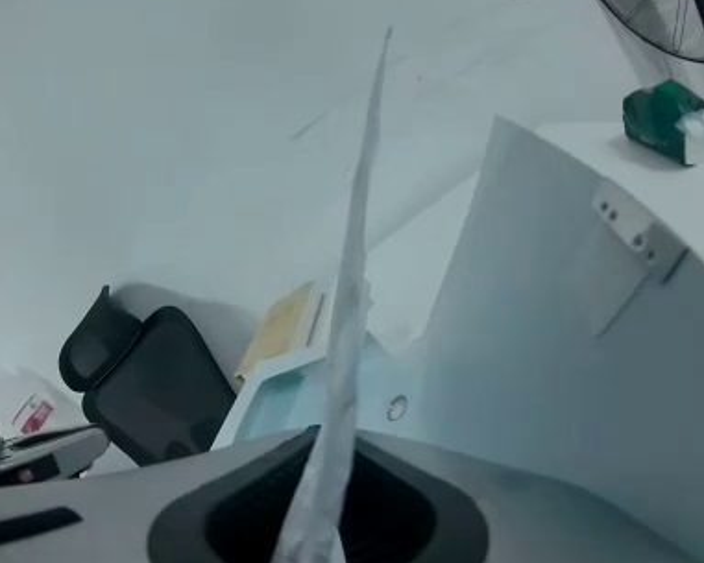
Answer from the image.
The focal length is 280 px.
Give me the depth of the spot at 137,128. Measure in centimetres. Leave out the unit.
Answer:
50.7
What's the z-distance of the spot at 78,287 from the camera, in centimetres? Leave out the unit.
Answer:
60.4
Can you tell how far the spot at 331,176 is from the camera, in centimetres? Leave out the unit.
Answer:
62.4
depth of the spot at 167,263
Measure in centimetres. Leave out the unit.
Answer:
63.2
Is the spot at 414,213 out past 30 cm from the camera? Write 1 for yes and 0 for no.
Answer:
1
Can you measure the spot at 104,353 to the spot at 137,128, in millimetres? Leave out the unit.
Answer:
603
